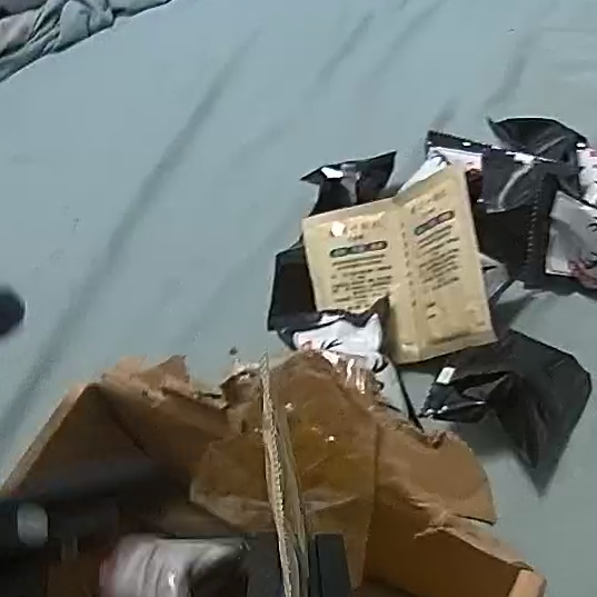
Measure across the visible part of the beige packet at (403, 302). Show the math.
Physical span ≈ 7.9 cm
Endpoints: (382, 200), (416, 362)
Span in the image = √((416 − 382)² + (362 − 200)²) = 166 px
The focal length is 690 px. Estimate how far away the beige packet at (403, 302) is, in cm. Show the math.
Depth = focal length × physical span ÷ span in the image = 690 × 7.9 ÷ 166 = 32.8 cm
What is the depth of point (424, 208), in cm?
29.5
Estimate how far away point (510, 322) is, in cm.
31.5
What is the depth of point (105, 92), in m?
0.60
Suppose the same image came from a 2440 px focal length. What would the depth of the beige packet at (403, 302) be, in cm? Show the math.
Depth = focal length × physical span ÷ span in the image = 2440 × 7.9 ÷ 166 = 116.1 cm
